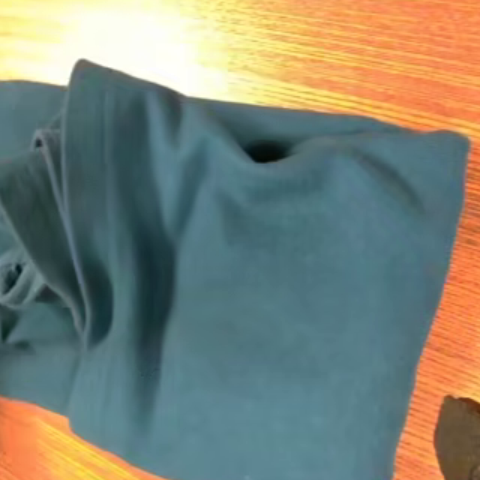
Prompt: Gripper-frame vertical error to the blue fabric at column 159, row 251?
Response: The gripper should go 23 mm down.

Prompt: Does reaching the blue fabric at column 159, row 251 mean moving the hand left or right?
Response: Easy: left.

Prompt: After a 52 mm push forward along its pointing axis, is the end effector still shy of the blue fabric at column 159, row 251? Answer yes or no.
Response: yes

